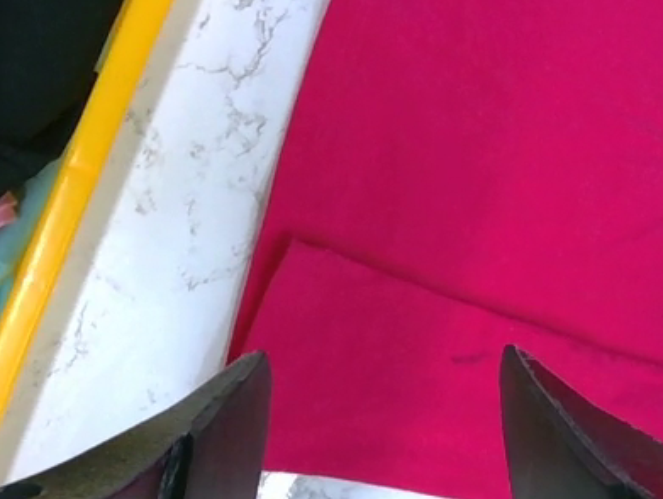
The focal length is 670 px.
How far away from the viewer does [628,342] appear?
36.8 centimetres

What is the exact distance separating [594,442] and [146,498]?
5.8cm

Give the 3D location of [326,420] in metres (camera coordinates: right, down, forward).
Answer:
(-0.002, 0.083, 0.323)

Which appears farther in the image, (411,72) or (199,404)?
(411,72)

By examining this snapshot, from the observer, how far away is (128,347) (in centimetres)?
29.8

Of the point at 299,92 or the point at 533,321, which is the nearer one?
the point at 299,92

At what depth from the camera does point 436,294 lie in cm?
33.3

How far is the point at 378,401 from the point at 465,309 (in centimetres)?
6.5

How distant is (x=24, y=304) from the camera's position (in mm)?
226

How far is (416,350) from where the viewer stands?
33.2cm

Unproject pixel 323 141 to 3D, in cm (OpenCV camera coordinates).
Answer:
(-0.3, -4.9, 31.1)

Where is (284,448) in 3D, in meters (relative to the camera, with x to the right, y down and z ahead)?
(-0.023, 0.096, 0.318)

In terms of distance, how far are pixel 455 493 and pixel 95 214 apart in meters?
0.227

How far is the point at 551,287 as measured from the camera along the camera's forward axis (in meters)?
0.352

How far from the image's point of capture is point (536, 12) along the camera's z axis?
33.6 centimetres

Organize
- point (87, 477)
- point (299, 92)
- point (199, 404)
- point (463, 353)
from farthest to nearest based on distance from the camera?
point (463, 353), point (299, 92), point (199, 404), point (87, 477)

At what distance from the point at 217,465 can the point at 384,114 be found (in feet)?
0.789

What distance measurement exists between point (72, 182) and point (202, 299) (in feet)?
0.302

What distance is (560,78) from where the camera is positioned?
34.3 centimetres

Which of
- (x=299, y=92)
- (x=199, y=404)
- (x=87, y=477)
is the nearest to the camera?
(x=87, y=477)

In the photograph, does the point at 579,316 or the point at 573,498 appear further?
the point at 579,316

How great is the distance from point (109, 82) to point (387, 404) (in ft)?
0.644

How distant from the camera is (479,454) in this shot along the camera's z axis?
348 millimetres
